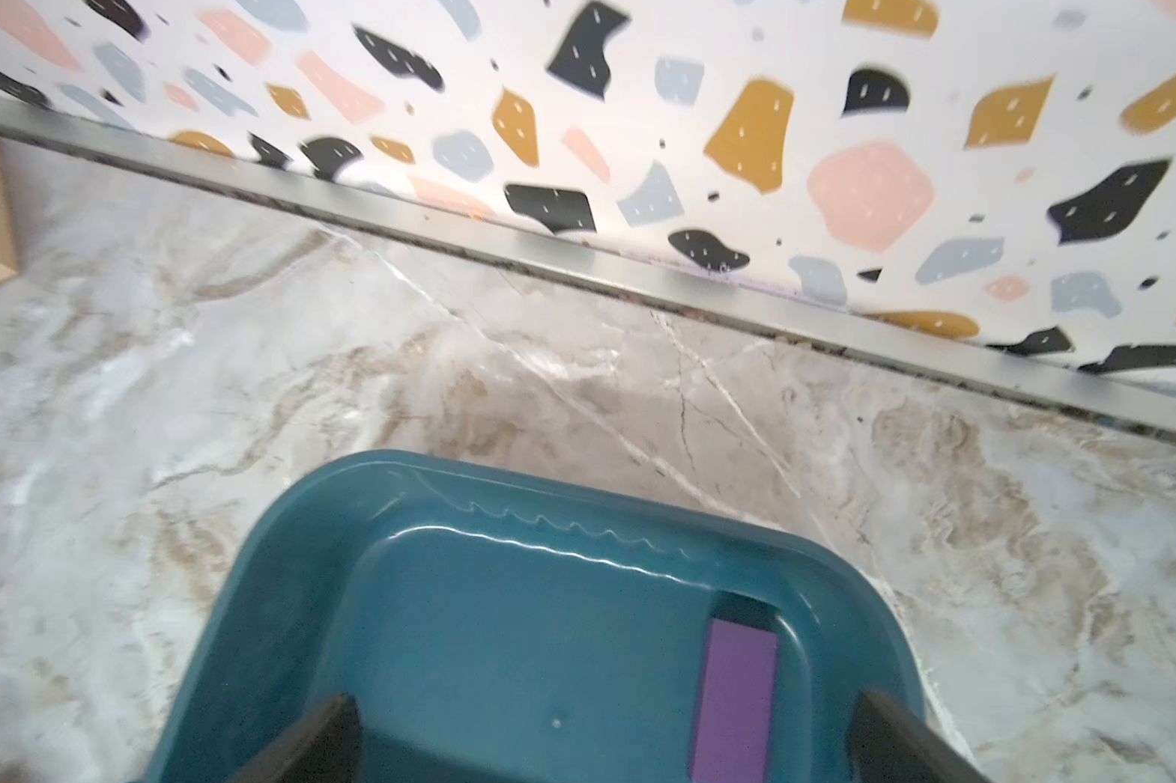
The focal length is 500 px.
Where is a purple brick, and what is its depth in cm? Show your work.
Location: (740, 656)
Edge pixels: (698, 706), (770, 715)
Size in pixels = √((770 − 698)² + (715 − 706)²) = 73 px
Real size ≈ 3.0 cm
Distance from the camera = focal length × real size ÷ size in pixels = 500 × 3.0 ÷ 73 = 20.5 cm
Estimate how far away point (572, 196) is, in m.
0.30
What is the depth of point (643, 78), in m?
0.23
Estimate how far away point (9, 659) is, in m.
0.24
